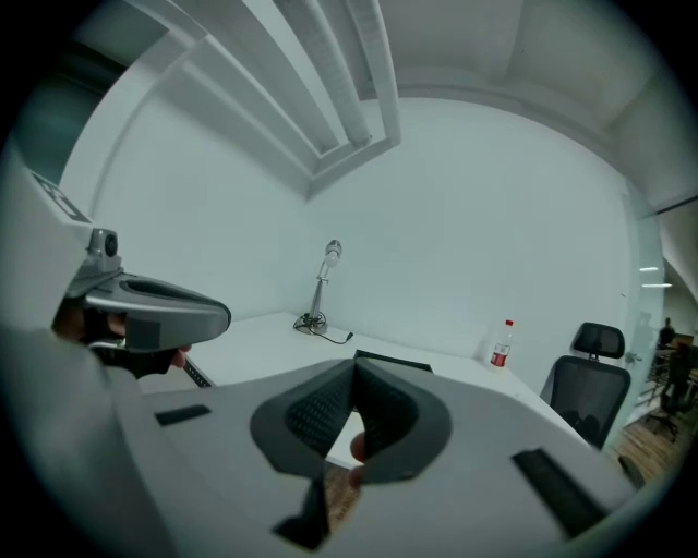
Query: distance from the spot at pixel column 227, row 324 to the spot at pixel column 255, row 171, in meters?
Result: 0.794 m.
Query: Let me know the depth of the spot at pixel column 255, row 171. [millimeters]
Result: 608 mm.
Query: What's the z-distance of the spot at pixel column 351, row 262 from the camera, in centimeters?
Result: 85.1 cm.
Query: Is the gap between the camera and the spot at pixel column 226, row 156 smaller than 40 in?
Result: Yes.
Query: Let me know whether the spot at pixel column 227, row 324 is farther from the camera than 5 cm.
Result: Yes.
